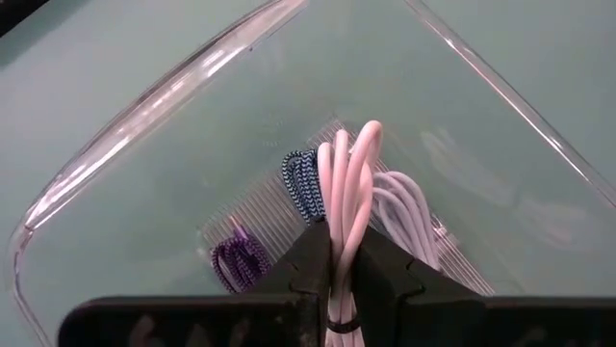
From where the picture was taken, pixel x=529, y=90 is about 18.2 cm away.
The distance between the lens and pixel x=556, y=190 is 17.6 cm.
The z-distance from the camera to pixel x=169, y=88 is 19.9 cm.
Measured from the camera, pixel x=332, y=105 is 19.0 cm away.
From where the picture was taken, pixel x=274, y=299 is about 3.5 cm away.
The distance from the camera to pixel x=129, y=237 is 19.1 cm.
